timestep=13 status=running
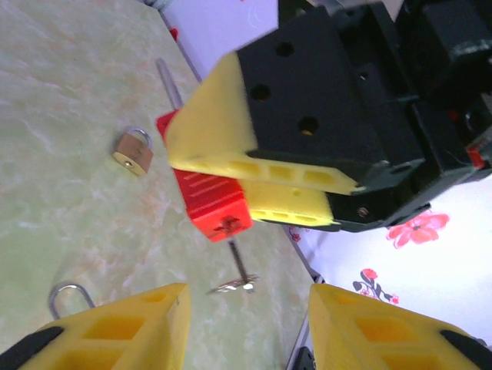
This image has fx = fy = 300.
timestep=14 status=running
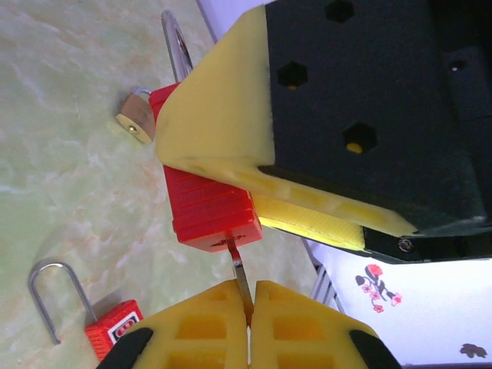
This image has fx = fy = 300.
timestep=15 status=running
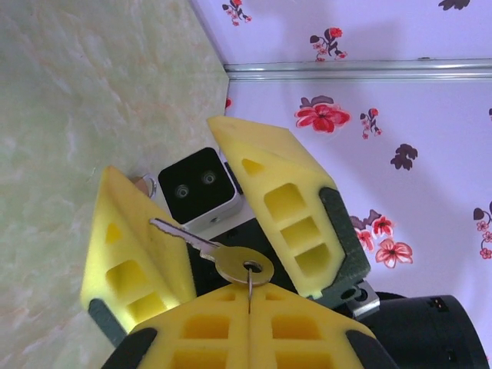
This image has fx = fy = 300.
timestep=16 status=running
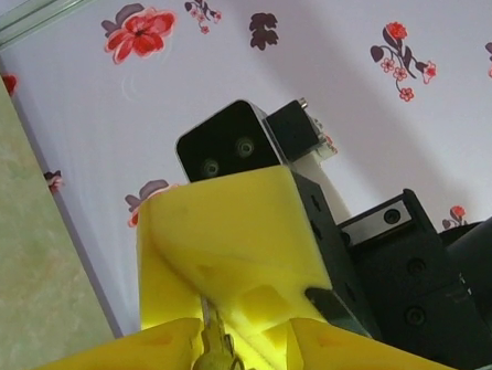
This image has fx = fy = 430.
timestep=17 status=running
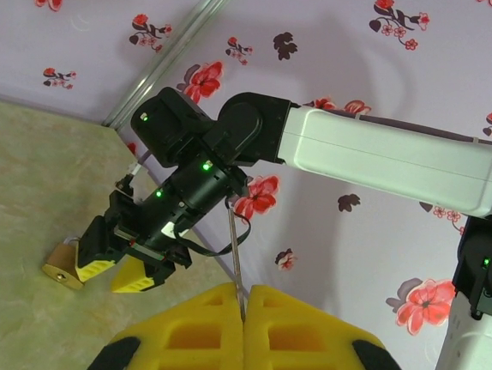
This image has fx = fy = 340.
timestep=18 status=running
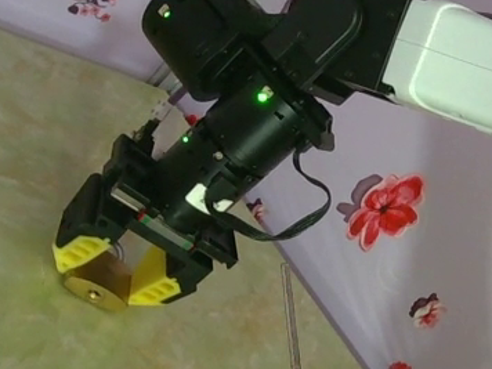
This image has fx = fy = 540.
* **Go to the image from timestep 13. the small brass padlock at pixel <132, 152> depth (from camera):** 38.3 cm.
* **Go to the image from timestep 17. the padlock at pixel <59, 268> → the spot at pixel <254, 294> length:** 34.5 cm.
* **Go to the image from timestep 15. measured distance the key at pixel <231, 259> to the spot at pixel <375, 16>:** 57.5 cm.
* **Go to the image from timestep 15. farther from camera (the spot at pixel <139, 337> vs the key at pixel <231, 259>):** The key at pixel <231, 259>.
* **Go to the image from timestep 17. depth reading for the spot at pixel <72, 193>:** 49.1 cm.
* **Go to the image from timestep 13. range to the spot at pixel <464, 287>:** 59.7 cm.
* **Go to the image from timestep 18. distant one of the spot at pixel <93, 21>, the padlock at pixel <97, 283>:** The spot at pixel <93, 21>.
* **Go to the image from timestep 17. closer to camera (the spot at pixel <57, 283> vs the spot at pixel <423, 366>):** The spot at pixel <57, 283>.
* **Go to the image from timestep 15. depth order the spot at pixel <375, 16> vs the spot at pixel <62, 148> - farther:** The spot at pixel <375, 16>.
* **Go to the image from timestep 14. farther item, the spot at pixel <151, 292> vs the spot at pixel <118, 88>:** The spot at pixel <118, 88>.
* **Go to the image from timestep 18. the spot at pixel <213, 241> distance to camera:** 36.9 cm.
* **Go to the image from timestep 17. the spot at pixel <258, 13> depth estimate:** 69.5 cm.
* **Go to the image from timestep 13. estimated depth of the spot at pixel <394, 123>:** 8.6 cm.
